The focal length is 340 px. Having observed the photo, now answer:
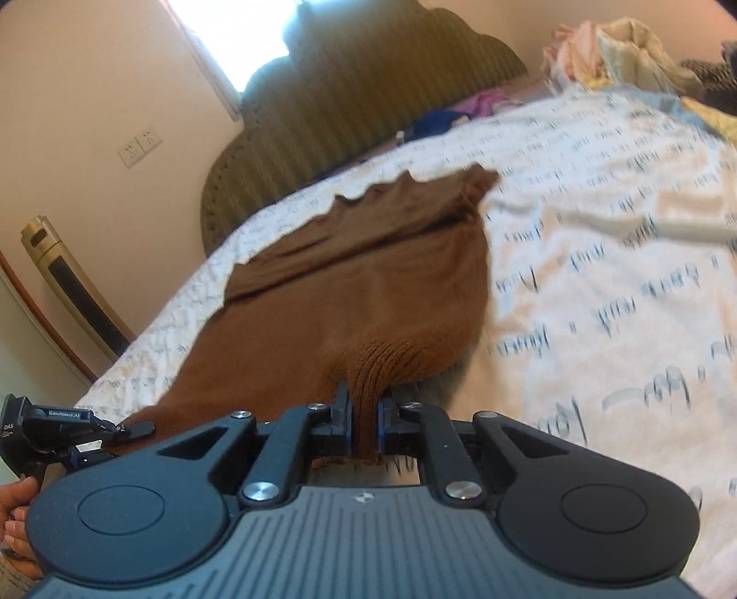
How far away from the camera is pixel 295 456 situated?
0.224 ft

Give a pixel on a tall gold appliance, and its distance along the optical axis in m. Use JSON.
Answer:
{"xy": [69, 286], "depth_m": 0.834}

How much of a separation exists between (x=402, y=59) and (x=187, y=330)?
1.546 m

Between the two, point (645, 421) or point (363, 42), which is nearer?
point (645, 421)

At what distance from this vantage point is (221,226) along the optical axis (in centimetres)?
121.3

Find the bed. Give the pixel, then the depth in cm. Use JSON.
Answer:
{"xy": [599, 257], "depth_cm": 22.6}

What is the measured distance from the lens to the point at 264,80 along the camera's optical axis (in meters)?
1.113

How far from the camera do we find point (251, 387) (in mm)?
297

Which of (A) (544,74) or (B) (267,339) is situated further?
(A) (544,74)

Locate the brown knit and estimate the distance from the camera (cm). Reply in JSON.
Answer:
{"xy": [368, 295], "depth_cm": 32.5}

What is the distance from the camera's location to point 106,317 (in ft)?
3.066

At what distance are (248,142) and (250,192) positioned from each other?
0.204m

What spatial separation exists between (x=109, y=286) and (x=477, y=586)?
4.626ft

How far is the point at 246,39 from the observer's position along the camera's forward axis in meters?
1.061

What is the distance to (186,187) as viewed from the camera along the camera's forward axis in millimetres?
1140

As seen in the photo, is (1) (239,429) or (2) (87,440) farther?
(2) (87,440)

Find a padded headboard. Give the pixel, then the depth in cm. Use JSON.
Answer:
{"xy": [349, 96], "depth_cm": 128.5}

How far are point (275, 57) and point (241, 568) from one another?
1.554 meters

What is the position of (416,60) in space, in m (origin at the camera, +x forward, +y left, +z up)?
(1.362, -0.262, 1.229)

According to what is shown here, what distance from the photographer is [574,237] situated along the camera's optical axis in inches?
10.18

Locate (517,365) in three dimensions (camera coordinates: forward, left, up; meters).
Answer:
(0.204, -0.099, -0.036)
